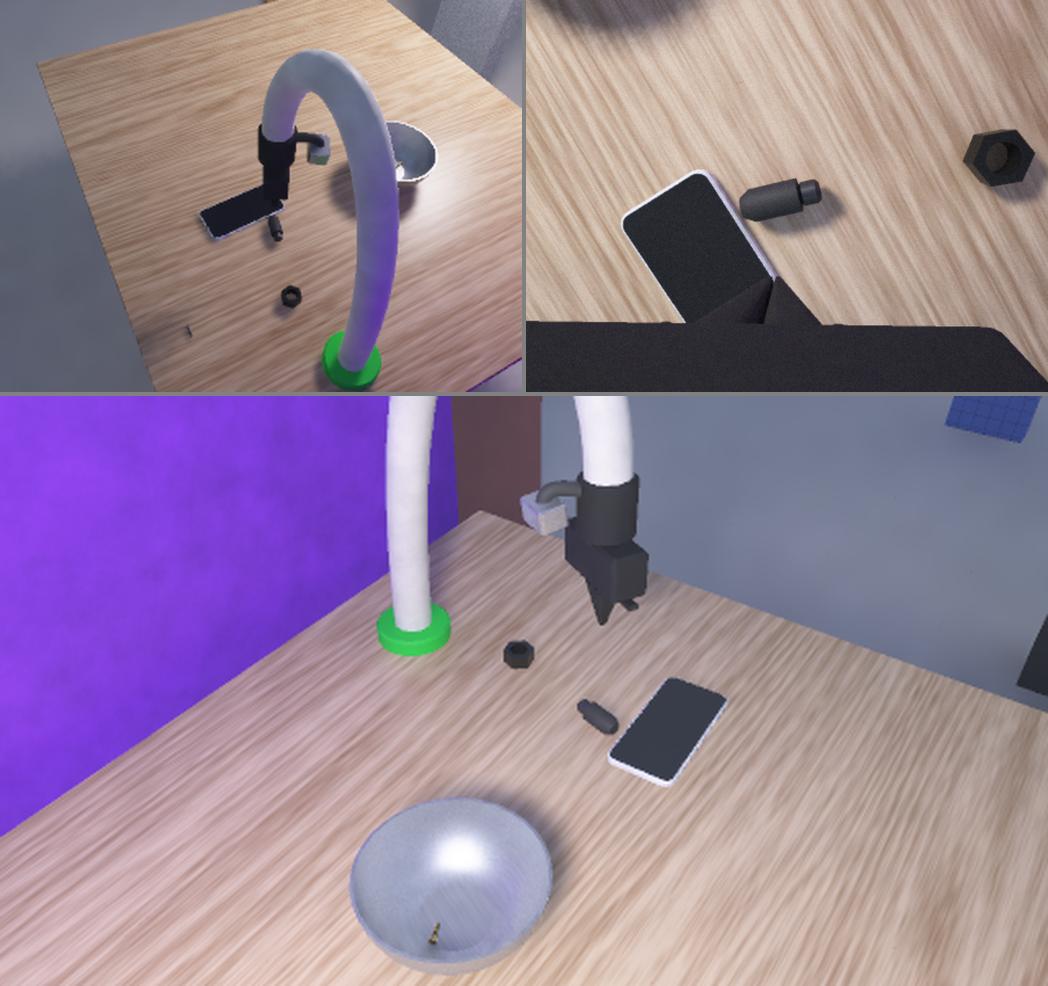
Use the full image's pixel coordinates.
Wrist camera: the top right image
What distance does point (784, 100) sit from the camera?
238mm

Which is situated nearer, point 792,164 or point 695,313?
point 792,164

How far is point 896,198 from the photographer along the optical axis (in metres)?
0.243

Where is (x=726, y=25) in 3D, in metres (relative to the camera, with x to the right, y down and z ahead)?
(-0.040, -0.112, 0.232)

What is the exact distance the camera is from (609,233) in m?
0.270

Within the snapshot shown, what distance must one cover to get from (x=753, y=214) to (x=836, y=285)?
8.1 centimetres

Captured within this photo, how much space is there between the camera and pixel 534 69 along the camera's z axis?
0.252 m

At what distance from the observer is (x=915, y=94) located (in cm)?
22.8

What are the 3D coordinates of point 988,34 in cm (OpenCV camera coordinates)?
(12.6, -10.1, 21.6)

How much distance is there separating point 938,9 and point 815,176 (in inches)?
5.20

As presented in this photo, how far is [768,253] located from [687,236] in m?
0.057

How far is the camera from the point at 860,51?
0.226 meters

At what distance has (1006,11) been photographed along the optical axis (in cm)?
21.2

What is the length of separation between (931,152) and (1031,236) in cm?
8.8

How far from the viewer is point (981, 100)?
224 millimetres
